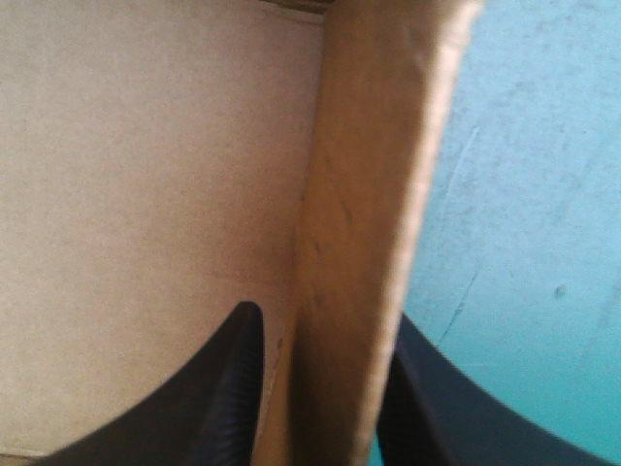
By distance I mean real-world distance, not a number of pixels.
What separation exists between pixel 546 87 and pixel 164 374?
16.7 cm

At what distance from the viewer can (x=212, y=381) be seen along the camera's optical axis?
3.23 inches

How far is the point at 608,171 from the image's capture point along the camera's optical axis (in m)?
0.167

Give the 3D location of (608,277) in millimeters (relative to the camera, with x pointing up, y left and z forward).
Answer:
(-24, -109, 176)

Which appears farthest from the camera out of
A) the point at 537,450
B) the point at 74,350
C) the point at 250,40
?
the point at 74,350

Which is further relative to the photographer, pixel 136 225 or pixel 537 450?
pixel 136 225

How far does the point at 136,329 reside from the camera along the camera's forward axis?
174mm

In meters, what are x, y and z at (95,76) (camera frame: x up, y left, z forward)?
(0.043, 0.069, 0.156)

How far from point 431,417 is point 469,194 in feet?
0.361

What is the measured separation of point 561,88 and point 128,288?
0.535 feet

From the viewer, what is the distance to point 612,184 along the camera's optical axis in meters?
0.168

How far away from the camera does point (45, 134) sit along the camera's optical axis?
0.523 ft

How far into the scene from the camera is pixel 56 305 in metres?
0.171

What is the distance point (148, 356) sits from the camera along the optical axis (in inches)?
6.96

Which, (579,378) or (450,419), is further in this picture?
(579,378)

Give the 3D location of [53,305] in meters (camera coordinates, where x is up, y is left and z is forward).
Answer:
(-0.034, 0.091, 0.171)

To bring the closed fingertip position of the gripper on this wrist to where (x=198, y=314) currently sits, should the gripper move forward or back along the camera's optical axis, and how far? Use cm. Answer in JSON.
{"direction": "forward", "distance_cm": 5.2}

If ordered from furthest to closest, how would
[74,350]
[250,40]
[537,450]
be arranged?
1. [74,350]
2. [250,40]
3. [537,450]

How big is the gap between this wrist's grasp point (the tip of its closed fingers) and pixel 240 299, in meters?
0.058

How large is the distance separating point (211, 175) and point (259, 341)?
0.237ft

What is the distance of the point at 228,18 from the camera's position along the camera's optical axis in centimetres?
15.3

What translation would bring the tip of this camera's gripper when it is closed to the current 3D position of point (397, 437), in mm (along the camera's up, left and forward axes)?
(-11, -15, -30)

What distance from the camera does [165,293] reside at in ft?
0.567

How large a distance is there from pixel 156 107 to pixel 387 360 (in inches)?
4.45

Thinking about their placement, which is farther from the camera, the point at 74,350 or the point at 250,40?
the point at 74,350

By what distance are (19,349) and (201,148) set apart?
9.9 centimetres

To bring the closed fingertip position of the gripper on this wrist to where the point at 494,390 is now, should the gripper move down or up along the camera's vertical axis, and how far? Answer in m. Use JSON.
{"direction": "down", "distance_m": 0.037}
